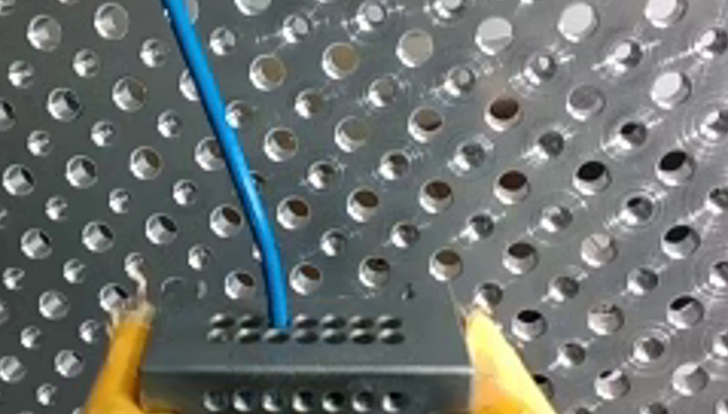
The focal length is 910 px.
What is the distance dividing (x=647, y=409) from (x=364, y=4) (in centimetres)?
13.8

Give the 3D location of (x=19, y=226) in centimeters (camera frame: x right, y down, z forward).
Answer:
(-10.3, 0.6, 26.7)

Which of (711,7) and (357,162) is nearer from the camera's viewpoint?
(711,7)

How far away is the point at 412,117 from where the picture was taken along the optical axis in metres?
0.245

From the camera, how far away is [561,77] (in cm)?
23.8

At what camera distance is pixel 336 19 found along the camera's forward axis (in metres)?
0.239

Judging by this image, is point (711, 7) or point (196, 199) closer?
point (711, 7)

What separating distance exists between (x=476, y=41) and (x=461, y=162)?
3.2 centimetres

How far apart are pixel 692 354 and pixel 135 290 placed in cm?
15.8

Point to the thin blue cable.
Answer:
(202,86)

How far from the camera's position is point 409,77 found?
24.2 centimetres

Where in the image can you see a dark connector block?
(312, 363)

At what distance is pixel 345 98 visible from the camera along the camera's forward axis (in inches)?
9.65

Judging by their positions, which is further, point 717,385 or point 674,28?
point 717,385

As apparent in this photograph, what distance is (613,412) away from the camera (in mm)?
264

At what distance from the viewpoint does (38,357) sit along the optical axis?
28.1cm

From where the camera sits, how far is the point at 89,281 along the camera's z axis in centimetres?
27.0

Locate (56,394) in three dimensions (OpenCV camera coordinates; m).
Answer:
(-0.099, 0.060, 0.287)

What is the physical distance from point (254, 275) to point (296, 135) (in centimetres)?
4.4
